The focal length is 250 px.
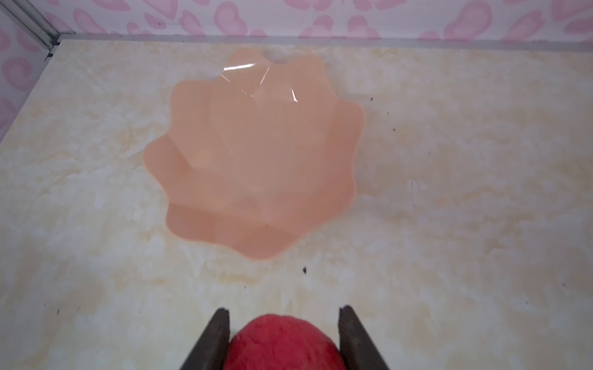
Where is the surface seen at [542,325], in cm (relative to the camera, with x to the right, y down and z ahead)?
(24.0, 12.9, 26.0)

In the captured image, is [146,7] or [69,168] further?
[146,7]

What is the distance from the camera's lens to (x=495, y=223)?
0.294 meters

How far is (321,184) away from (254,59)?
178mm

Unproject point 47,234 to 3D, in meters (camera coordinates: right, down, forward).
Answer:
(-0.344, 0.063, 0.317)

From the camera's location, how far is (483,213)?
29.8 centimetres

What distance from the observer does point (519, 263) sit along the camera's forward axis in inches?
11.00

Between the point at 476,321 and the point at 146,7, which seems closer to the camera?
the point at 476,321

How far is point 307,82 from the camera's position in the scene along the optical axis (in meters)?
0.316

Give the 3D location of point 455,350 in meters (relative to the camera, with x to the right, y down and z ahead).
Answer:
(0.155, 0.153, 0.256)

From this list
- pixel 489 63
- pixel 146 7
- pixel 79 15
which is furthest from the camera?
pixel 79 15

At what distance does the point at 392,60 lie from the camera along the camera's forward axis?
1.247 ft

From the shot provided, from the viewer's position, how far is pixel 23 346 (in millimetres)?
272

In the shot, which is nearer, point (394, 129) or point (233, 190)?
point (233, 190)

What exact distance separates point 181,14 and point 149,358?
49.0 cm

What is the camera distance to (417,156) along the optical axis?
32.6 centimetres

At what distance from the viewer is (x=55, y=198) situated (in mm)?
335

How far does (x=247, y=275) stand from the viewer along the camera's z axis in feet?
0.944

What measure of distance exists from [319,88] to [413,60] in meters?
0.171

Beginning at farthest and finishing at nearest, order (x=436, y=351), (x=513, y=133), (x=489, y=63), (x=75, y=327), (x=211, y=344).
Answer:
(x=489, y=63) → (x=513, y=133) → (x=75, y=327) → (x=436, y=351) → (x=211, y=344)

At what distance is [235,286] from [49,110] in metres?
0.433

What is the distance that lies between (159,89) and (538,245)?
54.2cm

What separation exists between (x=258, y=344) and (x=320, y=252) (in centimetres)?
21.3
